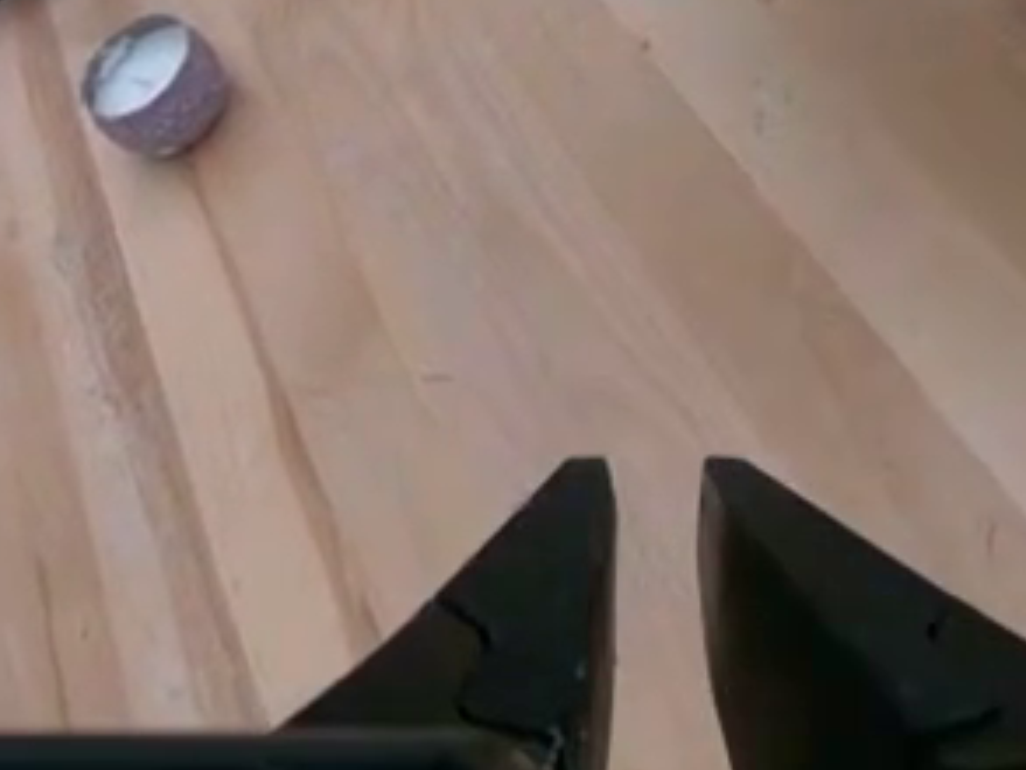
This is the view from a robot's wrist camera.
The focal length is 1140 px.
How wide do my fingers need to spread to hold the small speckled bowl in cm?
The real width of the small speckled bowl is roughly 6.0 cm.
